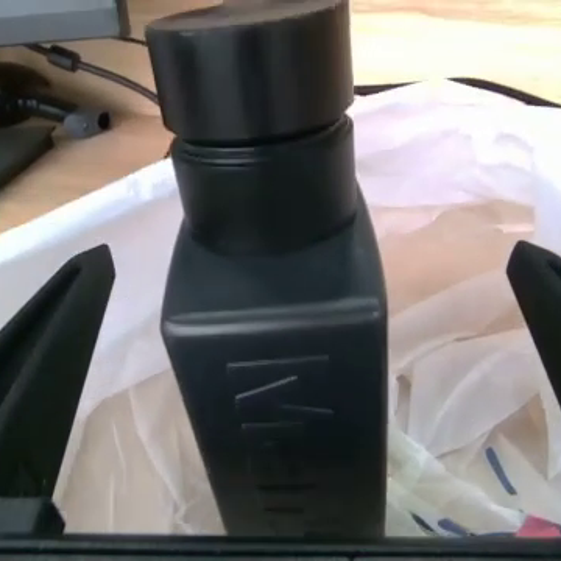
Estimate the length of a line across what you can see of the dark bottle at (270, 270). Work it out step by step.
True size ≈ 3.5 cm
Endpoints: (169, 276), (380, 265)
Size in the image = sqrt((380 - 169)^2 + (276 - 265)^2) = 211 px
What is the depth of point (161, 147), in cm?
42.4
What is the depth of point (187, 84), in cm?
7.3
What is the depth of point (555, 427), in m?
0.156
